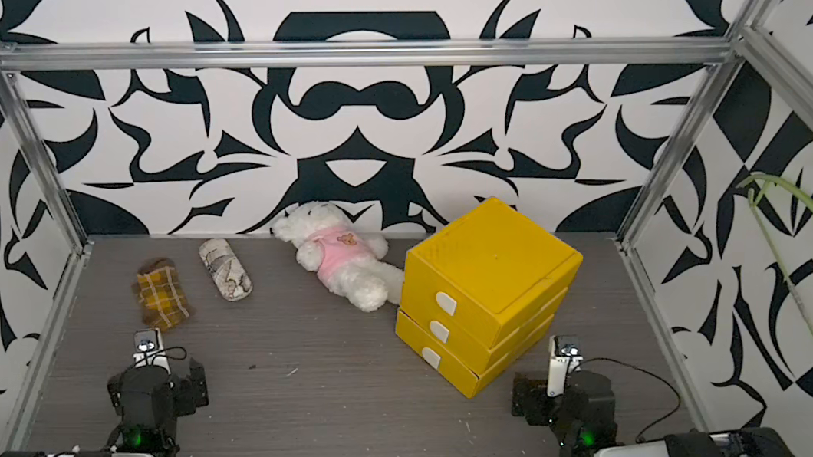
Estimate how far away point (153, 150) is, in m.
1.107
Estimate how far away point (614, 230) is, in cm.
127.7
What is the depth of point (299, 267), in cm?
106.3
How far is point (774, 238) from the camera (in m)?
0.864
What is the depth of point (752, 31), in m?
0.890
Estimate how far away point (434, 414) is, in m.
0.980
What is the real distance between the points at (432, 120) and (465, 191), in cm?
18.4
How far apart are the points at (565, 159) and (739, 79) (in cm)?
29.3
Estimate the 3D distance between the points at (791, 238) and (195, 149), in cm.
98.4
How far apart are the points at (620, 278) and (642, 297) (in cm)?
5.6
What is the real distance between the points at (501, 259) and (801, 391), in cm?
45.3
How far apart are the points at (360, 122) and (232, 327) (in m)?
0.446
